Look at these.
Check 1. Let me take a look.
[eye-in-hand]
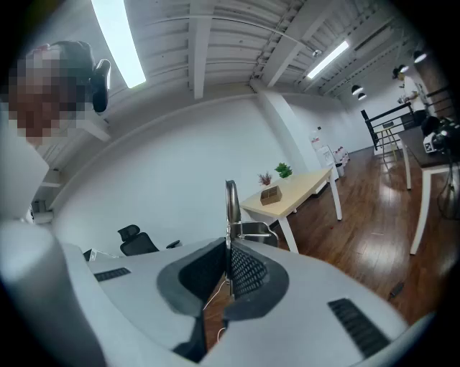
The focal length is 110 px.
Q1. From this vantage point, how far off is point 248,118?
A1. 1.92 metres

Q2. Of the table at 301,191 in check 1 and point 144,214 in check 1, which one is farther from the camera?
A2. Point 144,214 in check 1

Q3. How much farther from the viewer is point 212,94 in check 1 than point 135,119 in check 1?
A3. 0.35 metres

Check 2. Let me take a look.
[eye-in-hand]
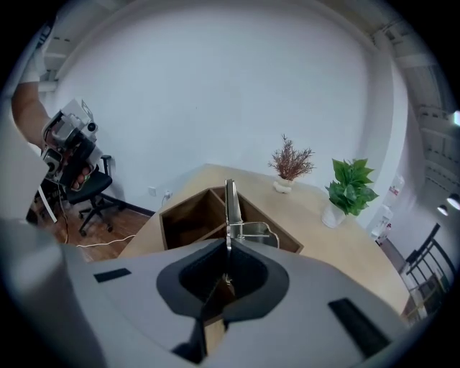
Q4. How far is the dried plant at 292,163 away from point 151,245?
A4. 0.61 metres

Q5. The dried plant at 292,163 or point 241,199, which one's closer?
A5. Point 241,199

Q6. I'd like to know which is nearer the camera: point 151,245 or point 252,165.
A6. Point 151,245

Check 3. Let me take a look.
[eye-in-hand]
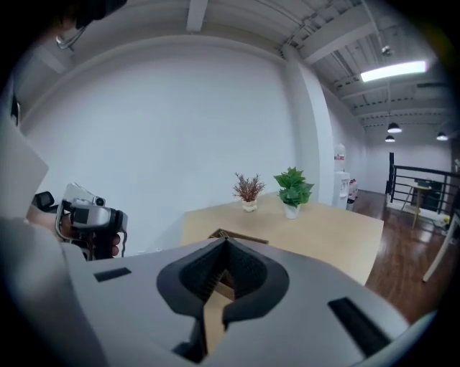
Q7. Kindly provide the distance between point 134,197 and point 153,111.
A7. 0.75 metres

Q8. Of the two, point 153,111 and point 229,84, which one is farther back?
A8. Point 229,84

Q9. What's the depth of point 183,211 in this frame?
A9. 0.89 metres

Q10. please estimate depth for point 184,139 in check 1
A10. 1.57 metres

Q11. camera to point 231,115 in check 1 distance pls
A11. 1.83 metres

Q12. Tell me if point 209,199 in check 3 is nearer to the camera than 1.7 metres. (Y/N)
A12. Y

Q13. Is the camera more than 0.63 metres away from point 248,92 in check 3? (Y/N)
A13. Y

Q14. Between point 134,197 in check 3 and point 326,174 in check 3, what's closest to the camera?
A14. Point 134,197 in check 3

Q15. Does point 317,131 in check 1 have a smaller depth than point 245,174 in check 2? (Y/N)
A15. N

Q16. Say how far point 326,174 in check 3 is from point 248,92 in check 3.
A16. 1.39 metres

